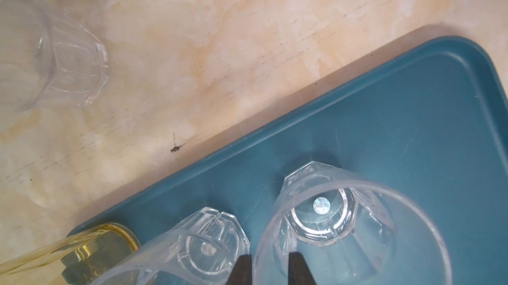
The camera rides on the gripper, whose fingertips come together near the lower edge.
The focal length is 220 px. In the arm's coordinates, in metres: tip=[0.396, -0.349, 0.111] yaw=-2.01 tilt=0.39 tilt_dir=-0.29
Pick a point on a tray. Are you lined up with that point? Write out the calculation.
Tray: pixel (415, 125)
Going straight down, the gripper lands at: (273, 199)
Gap right in the image: about 0.108 m
Gap up in the image: about 0.056 m
Image right, in the arm's axes = (cos(yaw), sin(yaw)) = (cos(-2.01), sin(-2.01)) = (-0.425, -0.905)
Image up, in the arm's axes = (-sin(yaw), cos(yaw)) = (0.905, -0.425)
Move = gap right * image right + gap up * image up = 0.108 * (-0.425, -0.905) + 0.056 * (0.905, -0.425) = (0.005, -0.122) m
New position = tip + move = (0.396, -0.349) + (0.005, -0.122) = (0.401, -0.471) m
Distance to move = sqrt(0.005^2 + (-0.122)^2) = 0.122 m
Lined up (within 0.02 m)? 0.122 >= 0.02, so no
